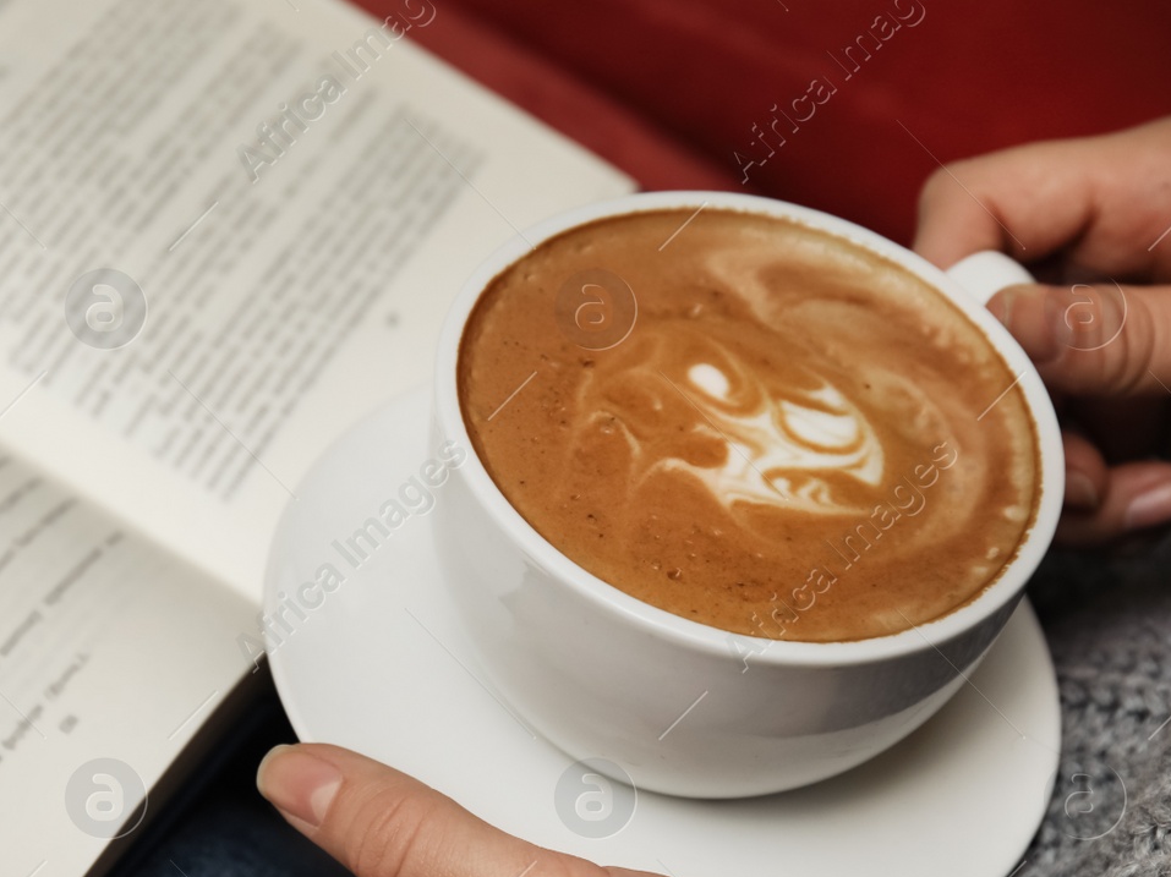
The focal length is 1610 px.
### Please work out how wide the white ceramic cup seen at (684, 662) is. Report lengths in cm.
roughly 10.4 centimeters

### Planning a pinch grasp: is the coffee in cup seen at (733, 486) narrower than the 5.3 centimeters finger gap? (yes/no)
no

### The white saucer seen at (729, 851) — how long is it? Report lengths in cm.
roughly 15.5 centimeters

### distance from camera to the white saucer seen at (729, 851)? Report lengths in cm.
roughly 31.1 centimeters

